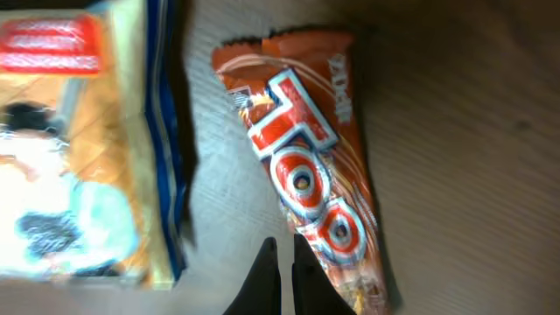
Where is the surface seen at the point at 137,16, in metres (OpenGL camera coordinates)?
(-0.045, 0.045, -0.091)

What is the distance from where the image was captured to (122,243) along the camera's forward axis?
116mm

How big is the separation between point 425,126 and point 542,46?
0.161 ft

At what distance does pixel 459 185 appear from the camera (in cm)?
13.6

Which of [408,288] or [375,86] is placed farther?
[408,288]

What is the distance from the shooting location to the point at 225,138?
0.434 ft

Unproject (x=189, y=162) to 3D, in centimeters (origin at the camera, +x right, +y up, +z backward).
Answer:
(-4.3, -0.3, -13.9)

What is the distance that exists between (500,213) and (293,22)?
0.136 meters

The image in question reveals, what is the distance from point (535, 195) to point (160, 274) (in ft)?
0.605

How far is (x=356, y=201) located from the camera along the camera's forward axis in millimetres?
127

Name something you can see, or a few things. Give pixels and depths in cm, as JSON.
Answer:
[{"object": "orange candy bar", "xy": [306, 176], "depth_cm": 11.7}]

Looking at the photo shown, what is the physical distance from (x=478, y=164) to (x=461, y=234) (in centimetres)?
4.2

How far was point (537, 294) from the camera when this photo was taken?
16.3 centimetres

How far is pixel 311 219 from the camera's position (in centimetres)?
12.4

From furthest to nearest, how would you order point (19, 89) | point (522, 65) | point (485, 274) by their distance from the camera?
point (485, 274) → point (522, 65) → point (19, 89)

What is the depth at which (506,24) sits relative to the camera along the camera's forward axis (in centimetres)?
10.5

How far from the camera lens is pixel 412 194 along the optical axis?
0.457 feet

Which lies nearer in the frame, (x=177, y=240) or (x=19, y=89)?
(x=19, y=89)
